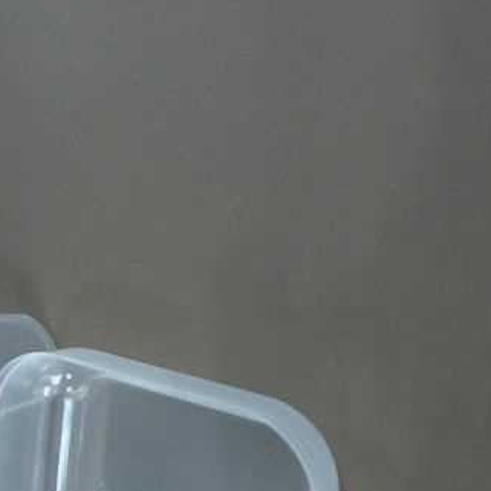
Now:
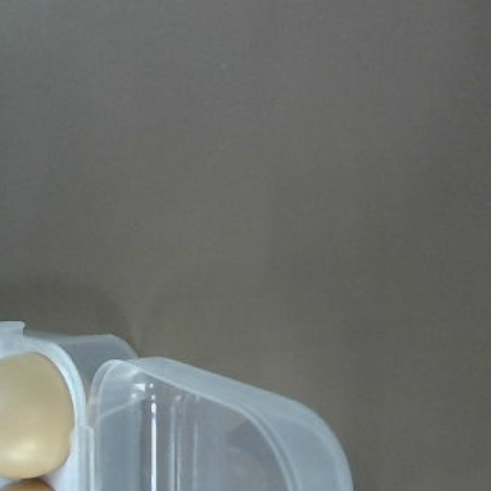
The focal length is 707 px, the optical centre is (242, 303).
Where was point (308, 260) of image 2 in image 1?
[149, 233]
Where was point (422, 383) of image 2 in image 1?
[258, 365]
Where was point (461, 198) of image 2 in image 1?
[296, 167]
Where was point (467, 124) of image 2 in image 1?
[303, 87]
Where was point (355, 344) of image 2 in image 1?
[194, 324]
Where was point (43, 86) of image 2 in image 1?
out of view
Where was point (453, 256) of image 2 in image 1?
[288, 229]
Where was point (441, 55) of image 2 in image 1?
[278, 13]
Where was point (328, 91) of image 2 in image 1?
[169, 50]
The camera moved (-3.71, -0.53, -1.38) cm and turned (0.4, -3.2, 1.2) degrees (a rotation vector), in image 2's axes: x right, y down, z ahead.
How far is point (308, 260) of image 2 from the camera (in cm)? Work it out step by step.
Same point in image 1: (149, 233)
Lens distortion: small
Without the rotation = (149, 233) rotated by (-0.4, 3.2, -1.2) degrees = (188, 240)
Disparity in x = 188 - 308 = -120 px
Pixels from centre = 188 - 242 = -54 px
Depth = (focal length · move right - pixels from centre · move ahead) / disparity = (707 · (-3.71) - (-54) · (-1.38)) / (-120) = (-2622.97 - 74.52) / (-120) = -2697.49 / (-120) = 22.5 cm
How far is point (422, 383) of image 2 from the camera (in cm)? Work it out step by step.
Same point in image 1: (258, 365)
Lens distortion: small
Without the rotation = (258, 365) rotated by (-0.4, 3.2, -1.2) degrees = (299, 369)
Disparity in x = 299 - 422 = -123 px
Pixels from centre = 299 - 242 = 57 px
Depth = (focal length · move right - pixels from centre · move ahead) / disparity = (707 · (-3.71) - 57 · (-1.38)) / (-123) = (-2622.97 - (-78.66)) / (-123) = -2544.31 / (-123) = 20.7 cm
